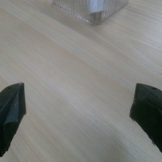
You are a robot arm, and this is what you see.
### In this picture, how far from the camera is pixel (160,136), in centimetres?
7.8 cm

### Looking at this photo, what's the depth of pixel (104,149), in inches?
5.0 in

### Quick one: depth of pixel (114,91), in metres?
0.157 m

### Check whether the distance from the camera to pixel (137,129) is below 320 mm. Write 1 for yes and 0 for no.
1

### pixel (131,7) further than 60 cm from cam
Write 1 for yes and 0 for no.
0

